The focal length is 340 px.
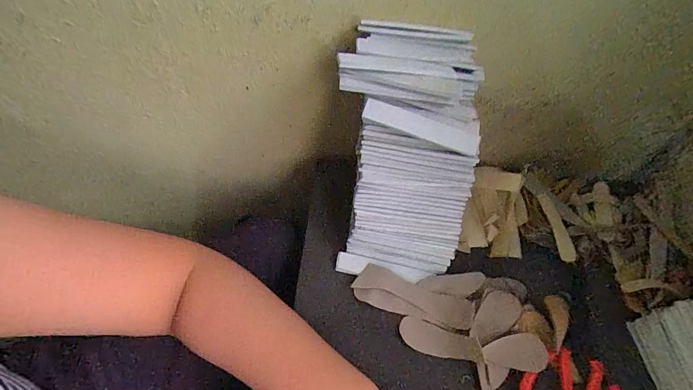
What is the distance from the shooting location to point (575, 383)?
1.009ft

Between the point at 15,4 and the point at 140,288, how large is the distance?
31.7 centimetres

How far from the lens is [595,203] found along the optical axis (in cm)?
41.7

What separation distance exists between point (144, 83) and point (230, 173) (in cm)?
16.3

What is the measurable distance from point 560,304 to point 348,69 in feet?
1.041

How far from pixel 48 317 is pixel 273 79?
294mm

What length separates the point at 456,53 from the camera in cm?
31.6

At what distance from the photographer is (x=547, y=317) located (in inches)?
13.38

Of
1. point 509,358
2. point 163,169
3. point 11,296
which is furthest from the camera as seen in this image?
point 163,169

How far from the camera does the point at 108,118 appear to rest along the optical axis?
17.64 inches

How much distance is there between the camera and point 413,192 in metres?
0.331

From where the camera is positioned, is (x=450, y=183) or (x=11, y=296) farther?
(x=450, y=183)

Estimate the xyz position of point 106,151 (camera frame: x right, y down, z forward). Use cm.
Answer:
(-35.9, -6.5, 50.7)

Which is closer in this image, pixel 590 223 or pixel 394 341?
pixel 394 341

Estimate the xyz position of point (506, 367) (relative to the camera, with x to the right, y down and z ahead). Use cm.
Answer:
(14.5, 15.6, 30.6)

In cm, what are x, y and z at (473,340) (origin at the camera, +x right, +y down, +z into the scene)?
(11.6, 13.3, 30.9)

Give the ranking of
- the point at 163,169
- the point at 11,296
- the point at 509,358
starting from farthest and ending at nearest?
the point at 163,169 → the point at 509,358 → the point at 11,296

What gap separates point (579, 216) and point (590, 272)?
71 millimetres

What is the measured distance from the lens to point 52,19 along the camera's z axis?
352mm

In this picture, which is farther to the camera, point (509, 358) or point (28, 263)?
point (509, 358)

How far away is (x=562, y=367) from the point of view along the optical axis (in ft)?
1.023

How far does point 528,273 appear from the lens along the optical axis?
0.374 meters

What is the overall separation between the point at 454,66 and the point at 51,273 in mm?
363
